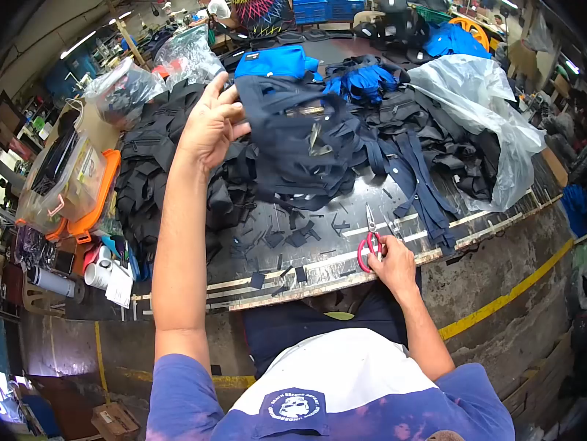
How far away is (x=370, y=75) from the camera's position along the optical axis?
0.669 metres

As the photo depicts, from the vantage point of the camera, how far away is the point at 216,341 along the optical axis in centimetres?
115.7

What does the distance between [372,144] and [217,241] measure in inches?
20.41

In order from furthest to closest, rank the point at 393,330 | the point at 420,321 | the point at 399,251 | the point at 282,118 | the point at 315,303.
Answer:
the point at 315,303, the point at 393,330, the point at 399,251, the point at 420,321, the point at 282,118

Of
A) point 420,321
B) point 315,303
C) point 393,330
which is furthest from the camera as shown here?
point 315,303

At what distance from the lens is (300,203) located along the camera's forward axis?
1.613 ft

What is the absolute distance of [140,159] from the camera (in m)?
0.492

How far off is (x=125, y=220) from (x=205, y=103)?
0.509 m

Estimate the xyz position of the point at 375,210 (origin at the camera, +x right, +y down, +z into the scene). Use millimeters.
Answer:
(225, -29, 590)

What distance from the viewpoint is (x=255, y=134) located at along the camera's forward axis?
1.106 ft

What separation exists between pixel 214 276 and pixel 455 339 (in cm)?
134.1

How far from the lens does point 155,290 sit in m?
0.276

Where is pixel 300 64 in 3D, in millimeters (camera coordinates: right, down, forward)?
(25, -561, 667)

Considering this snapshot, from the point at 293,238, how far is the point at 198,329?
344 millimetres

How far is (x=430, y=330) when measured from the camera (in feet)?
1.167

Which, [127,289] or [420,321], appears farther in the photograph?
[127,289]

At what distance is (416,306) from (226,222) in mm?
506

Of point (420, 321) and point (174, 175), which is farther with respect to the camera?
point (420, 321)

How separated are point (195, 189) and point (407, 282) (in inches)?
17.10

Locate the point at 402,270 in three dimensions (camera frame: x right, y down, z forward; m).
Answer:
(0.233, 0.103, 0.429)

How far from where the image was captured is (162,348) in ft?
0.831

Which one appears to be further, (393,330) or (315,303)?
(315,303)

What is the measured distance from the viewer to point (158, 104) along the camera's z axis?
60.4 centimetres
